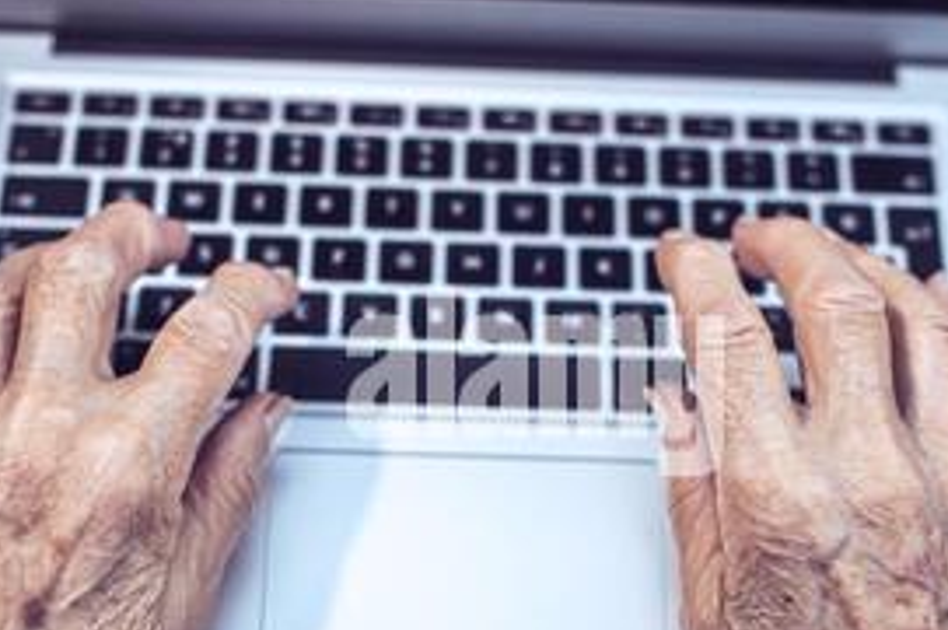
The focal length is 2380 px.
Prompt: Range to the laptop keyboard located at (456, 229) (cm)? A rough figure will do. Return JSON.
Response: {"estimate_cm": 68}

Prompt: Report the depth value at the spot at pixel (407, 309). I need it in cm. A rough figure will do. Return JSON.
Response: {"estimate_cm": 67}

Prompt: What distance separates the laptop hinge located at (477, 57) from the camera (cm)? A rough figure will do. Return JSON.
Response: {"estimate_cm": 72}

